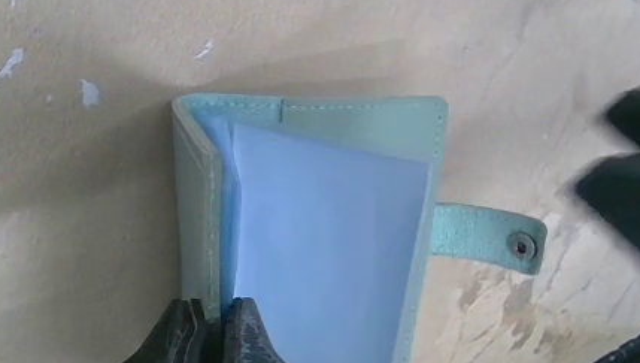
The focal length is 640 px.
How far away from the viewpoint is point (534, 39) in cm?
28.7

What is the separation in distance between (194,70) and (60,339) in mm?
90

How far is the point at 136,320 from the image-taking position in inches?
7.88

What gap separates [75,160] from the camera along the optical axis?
0.562 ft

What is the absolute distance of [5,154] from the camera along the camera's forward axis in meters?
0.16

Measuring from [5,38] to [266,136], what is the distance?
0.242 ft

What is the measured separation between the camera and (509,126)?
29.5 centimetres

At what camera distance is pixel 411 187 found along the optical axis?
20.7 cm

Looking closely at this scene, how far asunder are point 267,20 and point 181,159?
5.3 cm

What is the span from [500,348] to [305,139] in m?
0.22

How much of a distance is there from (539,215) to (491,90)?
0.09 m

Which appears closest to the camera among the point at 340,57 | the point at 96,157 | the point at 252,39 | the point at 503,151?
the point at 96,157

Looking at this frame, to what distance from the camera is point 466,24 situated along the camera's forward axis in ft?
0.84

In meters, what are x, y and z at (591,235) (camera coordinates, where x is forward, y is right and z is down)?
(0.379, 0.152, 0.031)

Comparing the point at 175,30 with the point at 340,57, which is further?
the point at 340,57

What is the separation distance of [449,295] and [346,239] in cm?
12.7

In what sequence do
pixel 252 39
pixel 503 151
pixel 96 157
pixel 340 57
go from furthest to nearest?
pixel 503 151, pixel 340 57, pixel 252 39, pixel 96 157

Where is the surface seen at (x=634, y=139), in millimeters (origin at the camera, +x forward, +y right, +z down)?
(175, 80, -11)

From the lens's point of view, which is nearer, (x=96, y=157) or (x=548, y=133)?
(x=96, y=157)

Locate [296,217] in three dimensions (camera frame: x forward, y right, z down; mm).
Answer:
(188, -8, 11)

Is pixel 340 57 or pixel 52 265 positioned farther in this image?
pixel 340 57

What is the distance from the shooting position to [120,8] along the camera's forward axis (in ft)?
0.55

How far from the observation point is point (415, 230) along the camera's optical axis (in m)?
0.21
